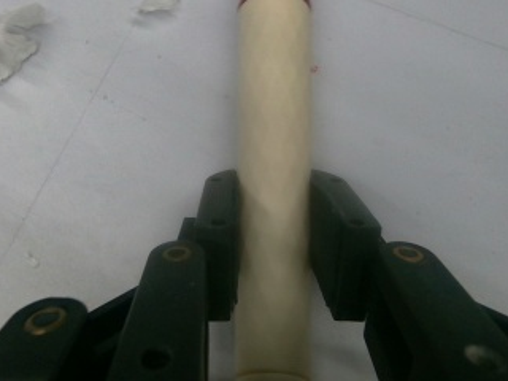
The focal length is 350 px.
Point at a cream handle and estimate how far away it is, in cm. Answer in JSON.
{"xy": [273, 119], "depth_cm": 8.8}
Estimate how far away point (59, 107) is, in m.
0.119
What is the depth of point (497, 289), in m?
0.106
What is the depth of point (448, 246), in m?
0.109
